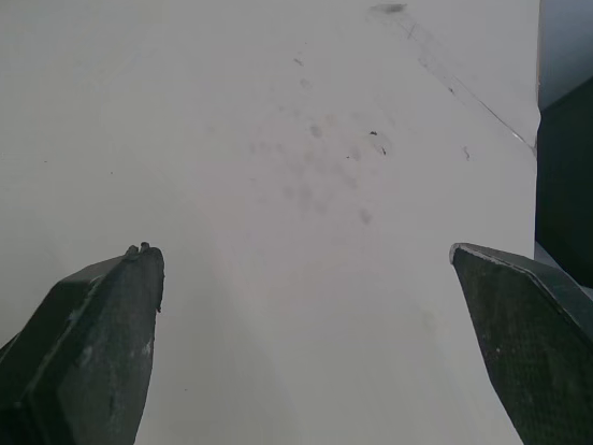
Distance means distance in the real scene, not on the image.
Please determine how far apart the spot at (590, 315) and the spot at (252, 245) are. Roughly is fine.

Approximately 12 cm.

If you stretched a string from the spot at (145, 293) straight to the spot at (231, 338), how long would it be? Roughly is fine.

Close to 5 cm.

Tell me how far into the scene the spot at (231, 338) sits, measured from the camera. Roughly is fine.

Roughly 13 cm from the viewpoint.

